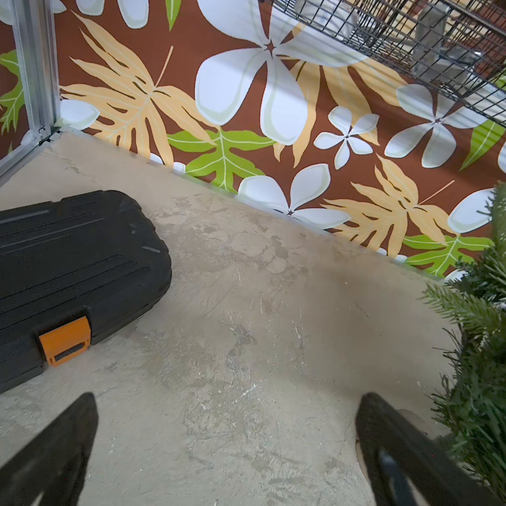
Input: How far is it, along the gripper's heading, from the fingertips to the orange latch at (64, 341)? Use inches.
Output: About 4.7 in.
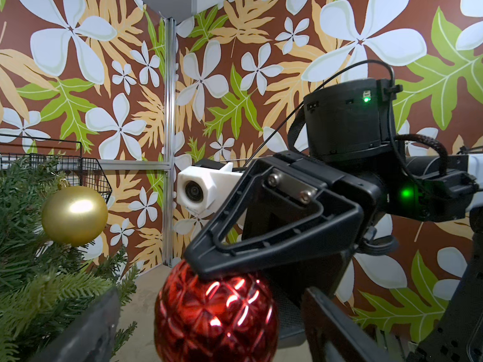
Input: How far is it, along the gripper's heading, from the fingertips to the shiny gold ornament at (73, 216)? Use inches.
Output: About 4.1 in.
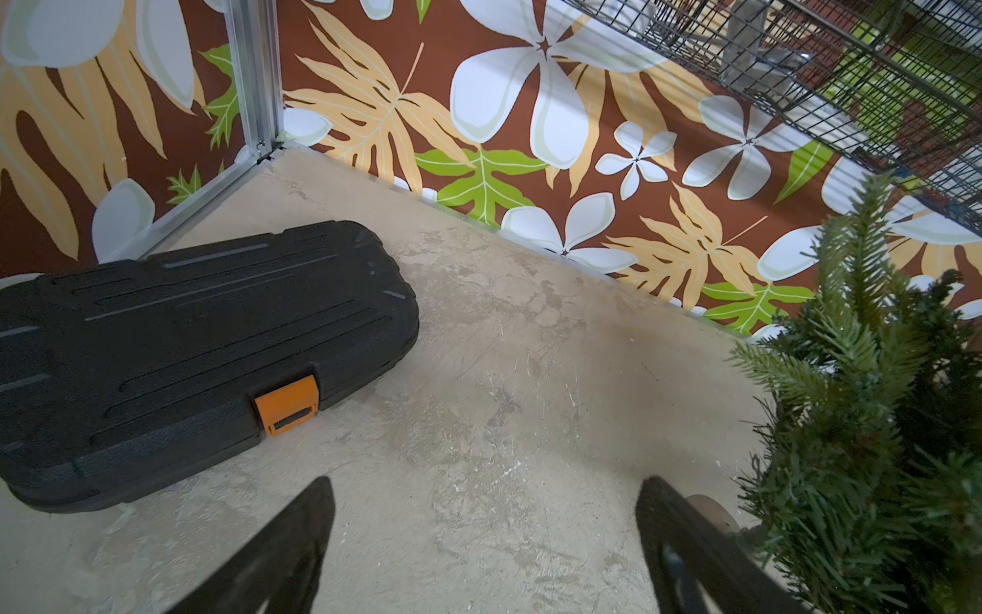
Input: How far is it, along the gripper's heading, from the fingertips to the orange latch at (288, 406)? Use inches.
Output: About 4.7 in.
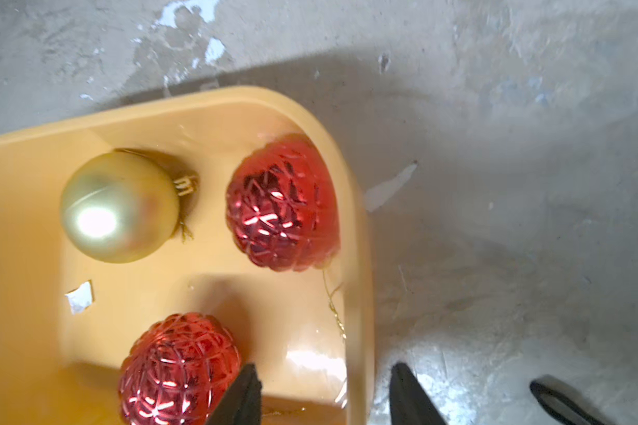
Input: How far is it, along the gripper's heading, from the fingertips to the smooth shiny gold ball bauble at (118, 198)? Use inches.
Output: About 3.7 in.
